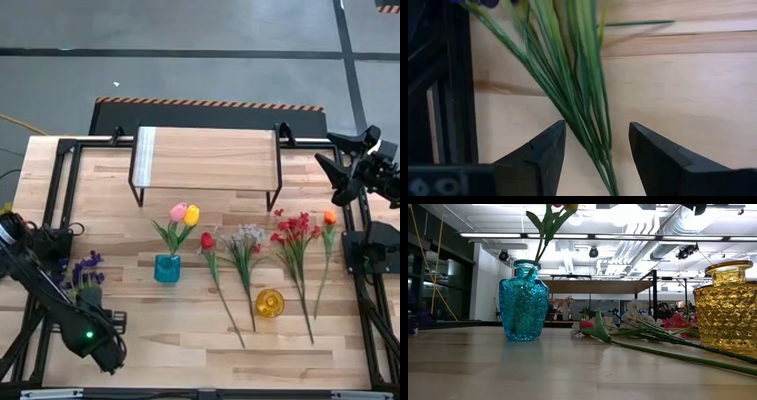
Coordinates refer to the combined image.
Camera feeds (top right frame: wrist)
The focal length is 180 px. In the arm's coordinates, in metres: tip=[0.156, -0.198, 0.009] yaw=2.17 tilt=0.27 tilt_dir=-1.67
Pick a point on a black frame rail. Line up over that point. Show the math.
Black frame rail: pixel (460, 81)
Going straight down, the gripper lands at: (601, 125)
Gap right in the image ≈ -0.113 m
Gap up in the image ≈ 0.029 m
Image right, in the arm's axes = (cos(yaw), sin(yaw)) = (cos(2.17), sin(2.17)) = (-0.564, 0.826)
Image up, in the arm's axes = (-sin(yaw), cos(yaw)) = (-0.826, -0.564)
Move = gap right · image right + gap up · image up = -0.113 · (-0.564, 0.826) + 0.029 · (-0.826, -0.564) = (0.040, -0.110) m
Target = tip + move = (0.156, -0.198) + (0.040, -0.110) = (0.196, -0.308) m
Length of the move = √(0.040² + (-0.110)²) = 0.117 m
Lined up before moving (within 0.02 m)? 0.117 ≥ 0.02, so no
